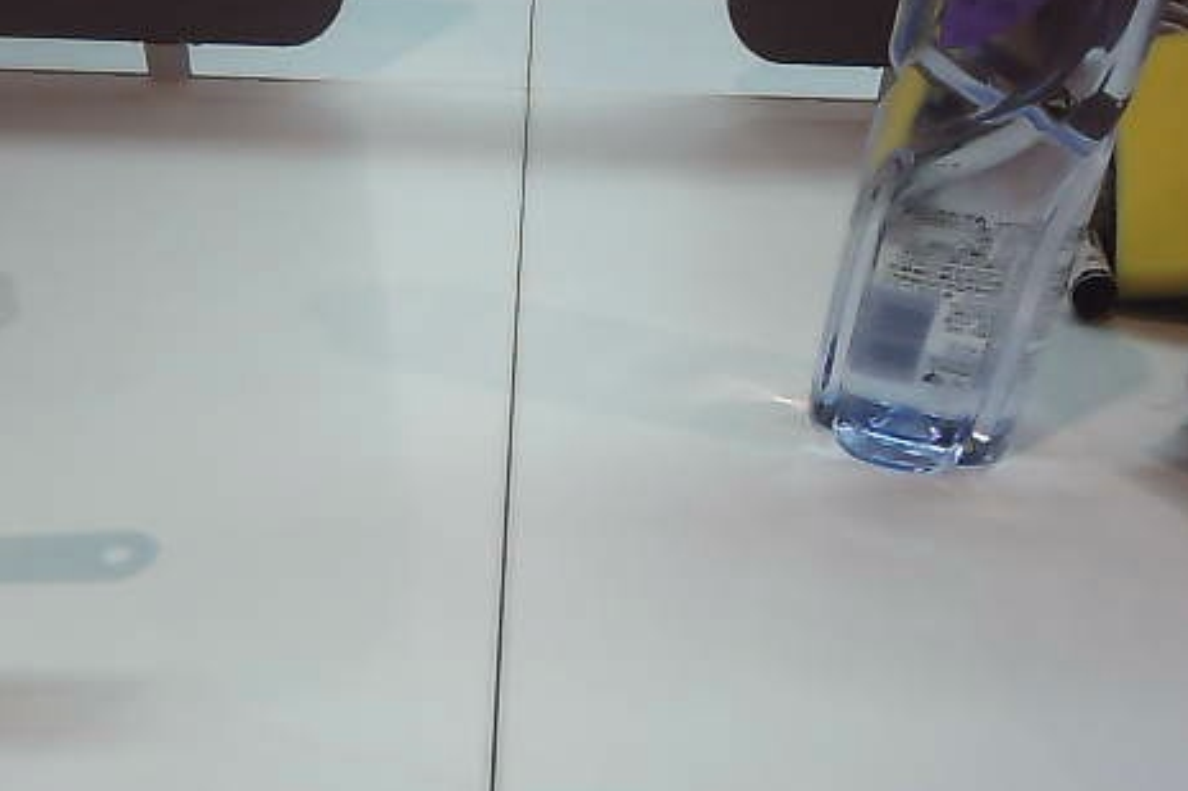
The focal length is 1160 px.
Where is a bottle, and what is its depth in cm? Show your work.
Position in the image: (969, 198)
Opposite edges: (877, 161), (1086, 221)
Size in the image = sqrt((1086 - 877)^2 + (221 - 161)^2) = 217 px
Real size ≈ 5.7 cm
Depth = focal length * real size / size in the image = 1160 * 5.7 / 217 = 30.5 cm
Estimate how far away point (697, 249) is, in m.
0.49
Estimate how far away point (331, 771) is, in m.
0.27
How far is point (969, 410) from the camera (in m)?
0.35
